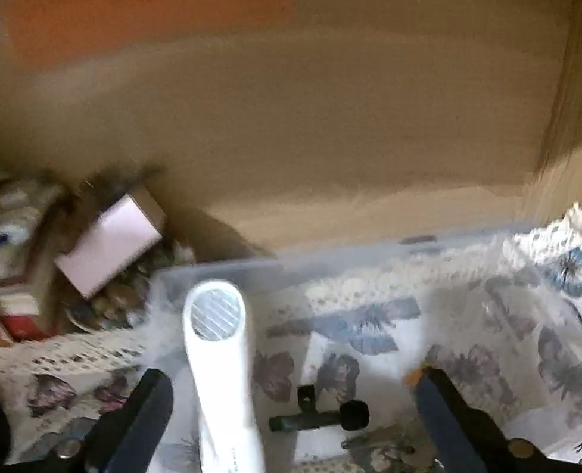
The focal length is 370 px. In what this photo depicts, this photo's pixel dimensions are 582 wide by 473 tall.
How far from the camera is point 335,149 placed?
1.028ft

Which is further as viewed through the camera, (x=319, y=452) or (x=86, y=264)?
(x=86, y=264)

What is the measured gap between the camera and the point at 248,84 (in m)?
0.260

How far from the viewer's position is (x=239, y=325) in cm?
19.0

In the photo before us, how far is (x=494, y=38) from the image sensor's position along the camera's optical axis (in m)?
0.276

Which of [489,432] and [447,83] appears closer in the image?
[489,432]

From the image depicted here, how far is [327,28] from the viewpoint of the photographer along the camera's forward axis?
9.75 inches

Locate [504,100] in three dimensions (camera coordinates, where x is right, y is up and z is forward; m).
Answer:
(0.225, 0.151, 0.321)

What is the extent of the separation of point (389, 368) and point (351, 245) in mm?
161

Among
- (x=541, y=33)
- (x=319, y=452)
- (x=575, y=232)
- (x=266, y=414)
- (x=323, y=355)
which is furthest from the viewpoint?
(x=575, y=232)

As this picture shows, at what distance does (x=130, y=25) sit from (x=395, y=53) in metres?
0.208

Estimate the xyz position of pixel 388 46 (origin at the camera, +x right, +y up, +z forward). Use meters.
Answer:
(0.080, 0.160, 0.267)

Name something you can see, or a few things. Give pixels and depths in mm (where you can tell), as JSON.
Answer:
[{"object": "small black clip-on microphone", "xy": [322, 418], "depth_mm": 197}, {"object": "clear plastic bin", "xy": [355, 274]}, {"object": "pink box", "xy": [111, 244], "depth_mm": 217}]

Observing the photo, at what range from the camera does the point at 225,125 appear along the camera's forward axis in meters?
0.274

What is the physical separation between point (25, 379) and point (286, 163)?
0.271m

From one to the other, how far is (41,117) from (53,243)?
10.2 centimetres

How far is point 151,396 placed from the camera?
0.298 feet

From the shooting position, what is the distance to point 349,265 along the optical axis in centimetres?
26.5
